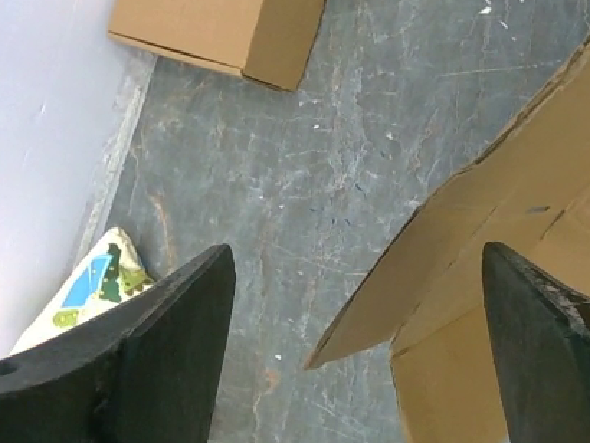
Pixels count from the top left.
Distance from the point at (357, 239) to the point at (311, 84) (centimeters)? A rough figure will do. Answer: About 13 centimeters.
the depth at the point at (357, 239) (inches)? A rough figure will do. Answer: That's 17 inches.
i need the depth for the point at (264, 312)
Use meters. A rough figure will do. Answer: It's about 0.48 meters away.
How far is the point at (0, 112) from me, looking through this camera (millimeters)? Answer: Its depth is about 510 millimeters.
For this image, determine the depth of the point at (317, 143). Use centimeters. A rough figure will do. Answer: The depth is 45 centimeters.
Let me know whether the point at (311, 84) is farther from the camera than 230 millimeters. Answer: Yes.
